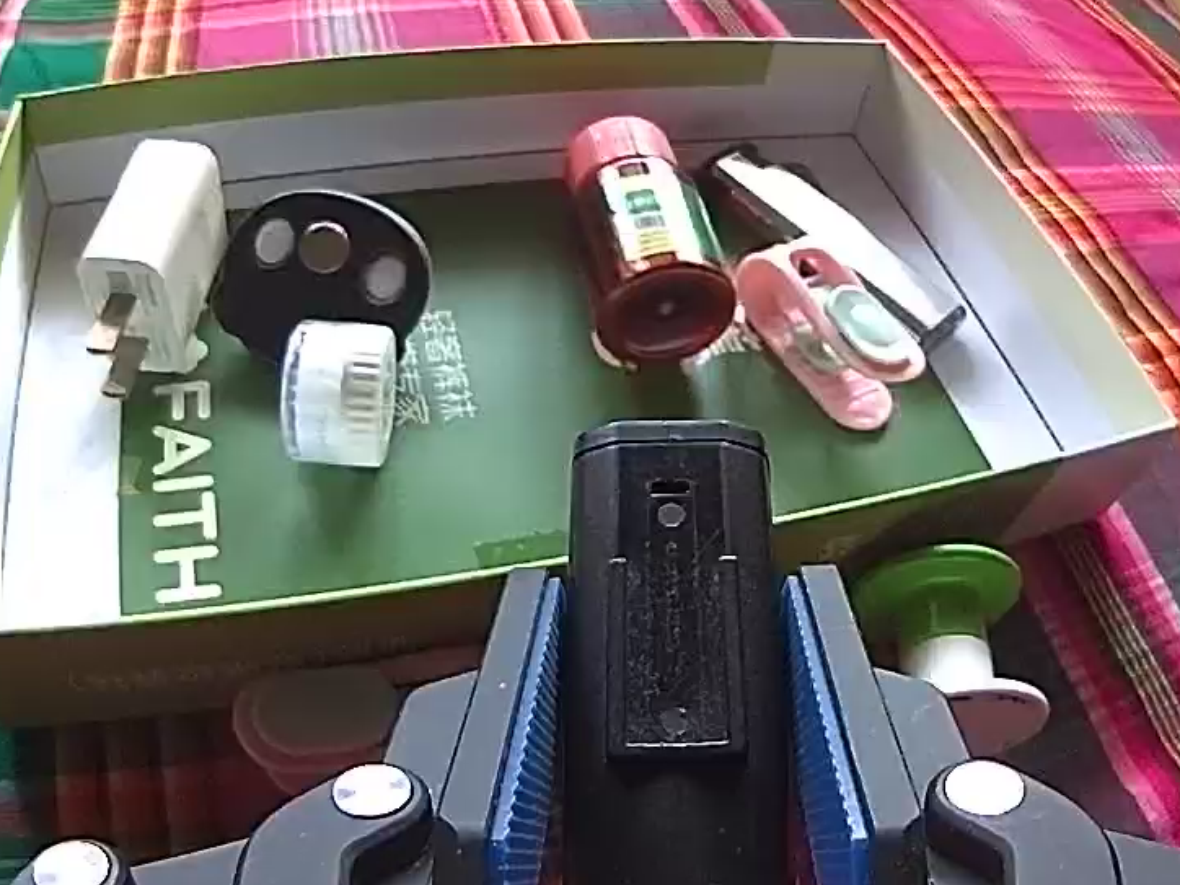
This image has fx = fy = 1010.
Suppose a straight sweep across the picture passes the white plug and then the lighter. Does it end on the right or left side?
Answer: right
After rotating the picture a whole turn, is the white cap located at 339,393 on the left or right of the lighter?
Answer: left
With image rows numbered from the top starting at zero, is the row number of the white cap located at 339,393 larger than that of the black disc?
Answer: yes
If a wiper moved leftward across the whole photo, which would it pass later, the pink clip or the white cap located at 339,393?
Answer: the white cap
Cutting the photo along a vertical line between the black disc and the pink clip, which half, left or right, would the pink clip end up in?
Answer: right
